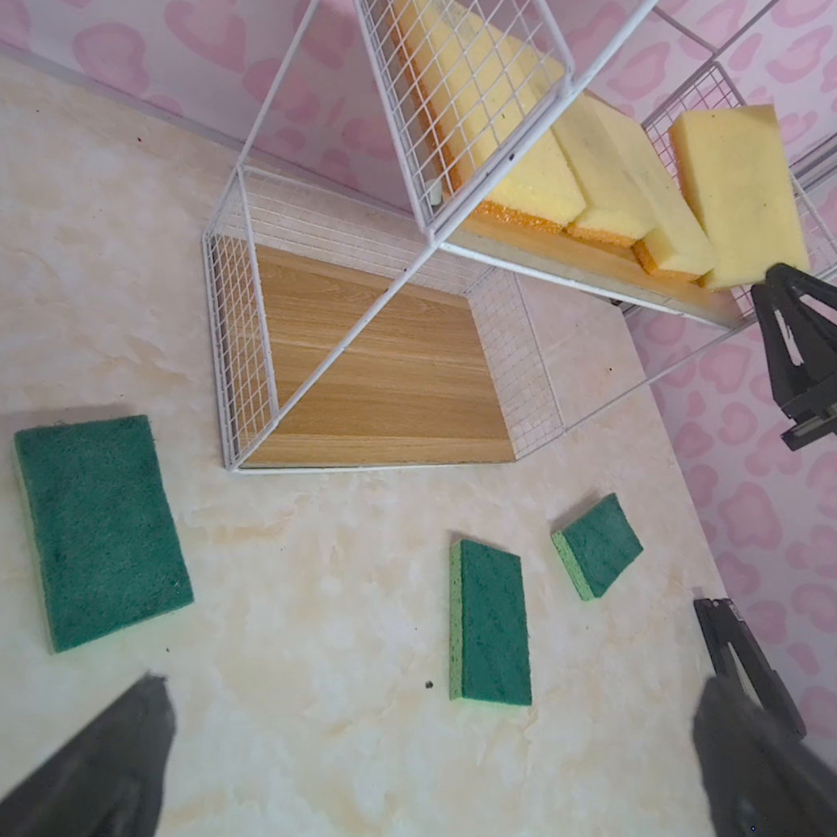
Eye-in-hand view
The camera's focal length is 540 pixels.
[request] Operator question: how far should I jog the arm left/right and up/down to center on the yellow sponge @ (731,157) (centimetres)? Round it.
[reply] right by 22 centimetres / up by 6 centimetres
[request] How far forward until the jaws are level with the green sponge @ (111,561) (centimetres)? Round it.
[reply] about 17 centimetres
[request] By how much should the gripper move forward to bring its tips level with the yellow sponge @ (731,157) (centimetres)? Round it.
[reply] about 34 centimetres
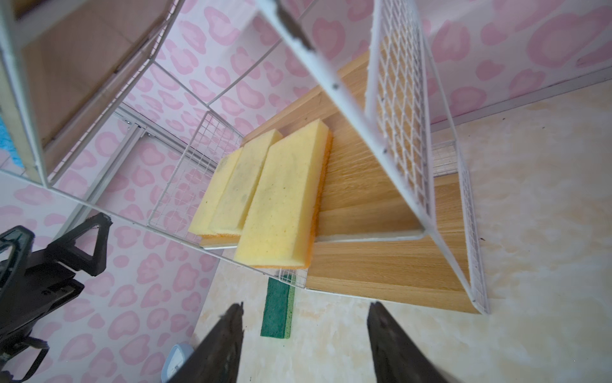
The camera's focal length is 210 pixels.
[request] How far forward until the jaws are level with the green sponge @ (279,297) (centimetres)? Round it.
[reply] about 26 centimetres
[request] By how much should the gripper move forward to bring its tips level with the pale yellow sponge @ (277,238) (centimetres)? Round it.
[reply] about 6 centimetres
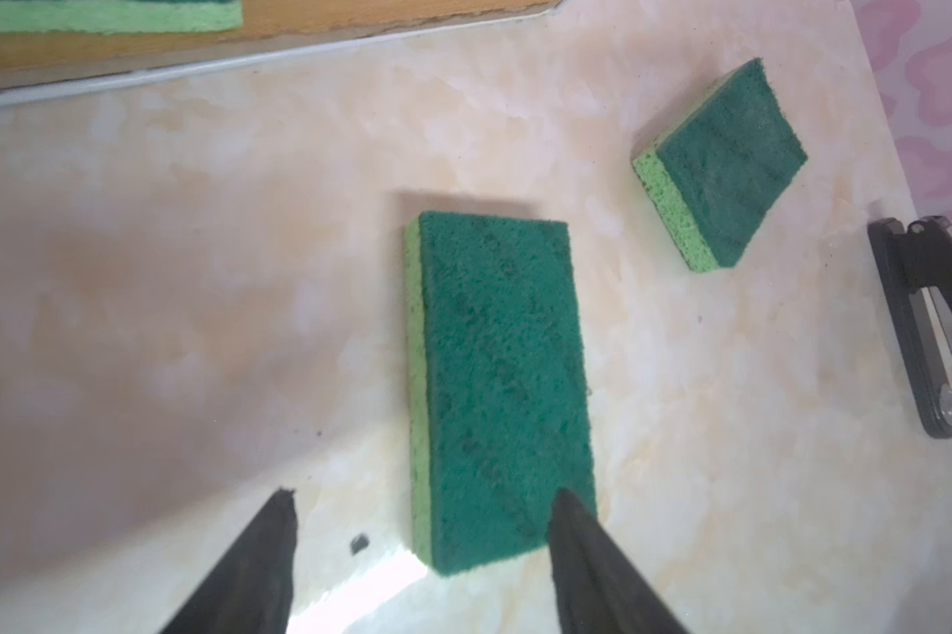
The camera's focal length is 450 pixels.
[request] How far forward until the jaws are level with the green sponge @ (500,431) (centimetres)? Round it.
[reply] about 6 centimetres
